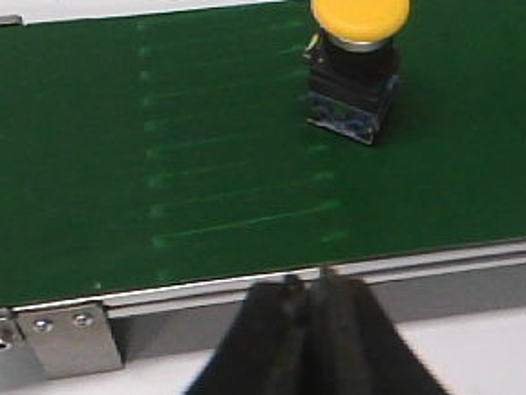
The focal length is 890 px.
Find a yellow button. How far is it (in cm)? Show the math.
Pixel: (360, 0)
Endpoints: (313, 4), (408, 4)
Size in pixels = 408 − 313 = 95 px
Physical size ≈ 3.7 cm
Depth = focal length × physical size ÷ size in pixels = 890 × 3.7 ÷ 95 = 34.7 cm
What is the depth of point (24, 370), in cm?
40.6
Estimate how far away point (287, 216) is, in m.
0.376
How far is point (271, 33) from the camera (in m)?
0.434
